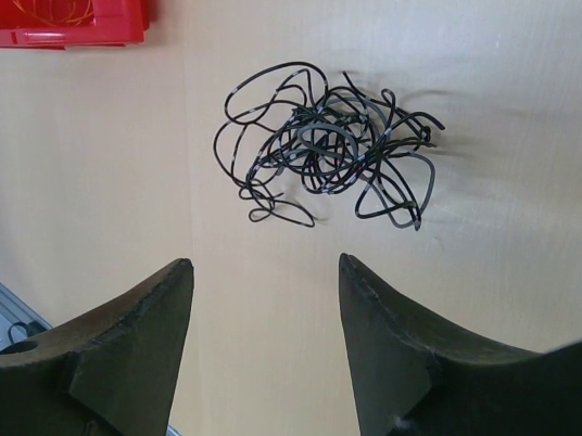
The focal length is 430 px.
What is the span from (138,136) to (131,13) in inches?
4.03

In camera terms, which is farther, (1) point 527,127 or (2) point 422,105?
(2) point 422,105

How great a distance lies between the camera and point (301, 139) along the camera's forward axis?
0.713ft

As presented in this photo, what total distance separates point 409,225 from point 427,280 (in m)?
0.030

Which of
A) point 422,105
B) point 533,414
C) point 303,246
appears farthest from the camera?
point 303,246

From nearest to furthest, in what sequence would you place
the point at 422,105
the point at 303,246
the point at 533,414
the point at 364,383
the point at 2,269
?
the point at 533,414, the point at 364,383, the point at 422,105, the point at 303,246, the point at 2,269

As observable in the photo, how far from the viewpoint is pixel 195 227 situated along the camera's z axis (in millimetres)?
322

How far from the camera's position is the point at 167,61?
0.290m

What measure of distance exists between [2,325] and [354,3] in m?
0.811

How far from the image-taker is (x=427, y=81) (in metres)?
0.190

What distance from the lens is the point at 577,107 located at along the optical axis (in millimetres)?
160

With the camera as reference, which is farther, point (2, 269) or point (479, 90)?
point (2, 269)

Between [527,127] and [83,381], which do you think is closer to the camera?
[83,381]

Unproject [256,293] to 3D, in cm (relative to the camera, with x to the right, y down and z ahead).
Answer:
(-2.4, 5.2, 30.0)

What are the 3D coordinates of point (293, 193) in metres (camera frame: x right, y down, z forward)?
(0.001, -0.015, 0.255)

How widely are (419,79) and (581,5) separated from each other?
0.203 feet

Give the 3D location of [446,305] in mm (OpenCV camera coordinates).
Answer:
(77, 43, 215)

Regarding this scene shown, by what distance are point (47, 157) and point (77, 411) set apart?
0.453 meters

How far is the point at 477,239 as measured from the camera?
19.7 cm

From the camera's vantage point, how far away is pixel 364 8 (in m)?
0.197

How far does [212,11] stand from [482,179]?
7.13 inches

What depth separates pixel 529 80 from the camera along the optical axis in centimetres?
16.7

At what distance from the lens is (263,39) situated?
0.777 feet
